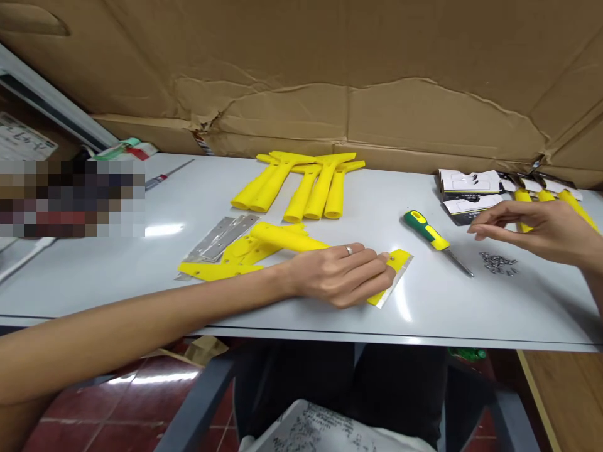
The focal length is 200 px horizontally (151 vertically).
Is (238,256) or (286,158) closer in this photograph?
(238,256)

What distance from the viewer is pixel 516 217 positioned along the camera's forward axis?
17.8 cm

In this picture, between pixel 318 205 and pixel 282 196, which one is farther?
pixel 282 196

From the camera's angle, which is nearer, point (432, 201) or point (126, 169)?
point (432, 201)

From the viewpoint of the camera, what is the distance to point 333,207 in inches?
12.63

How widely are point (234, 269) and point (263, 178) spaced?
0.662ft

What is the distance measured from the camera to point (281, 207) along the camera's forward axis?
37.7cm

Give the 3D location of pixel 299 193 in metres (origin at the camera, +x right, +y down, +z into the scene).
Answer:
(0.000, -0.072, 0.351)

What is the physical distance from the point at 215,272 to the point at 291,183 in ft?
0.76

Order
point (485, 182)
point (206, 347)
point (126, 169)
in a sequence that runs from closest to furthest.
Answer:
point (485, 182)
point (126, 169)
point (206, 347)

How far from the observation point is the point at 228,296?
9.33 inches

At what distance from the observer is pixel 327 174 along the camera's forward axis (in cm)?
36.1

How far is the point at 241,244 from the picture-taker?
1.070ft

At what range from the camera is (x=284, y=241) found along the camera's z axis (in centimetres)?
26.1

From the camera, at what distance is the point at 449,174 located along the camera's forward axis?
326mm

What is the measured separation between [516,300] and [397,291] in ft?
0.52

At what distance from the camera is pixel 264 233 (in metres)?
0.27

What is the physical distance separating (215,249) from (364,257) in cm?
22.3

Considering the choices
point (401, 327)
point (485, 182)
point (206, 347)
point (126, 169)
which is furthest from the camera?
point (206, 347)

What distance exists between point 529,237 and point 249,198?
1.248 ft

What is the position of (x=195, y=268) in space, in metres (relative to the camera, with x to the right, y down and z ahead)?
(-0.127, 0.072, 0.316)

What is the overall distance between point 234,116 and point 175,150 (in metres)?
0.17

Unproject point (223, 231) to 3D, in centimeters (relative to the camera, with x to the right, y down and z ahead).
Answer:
(-10.8, 1.1, 35.0)
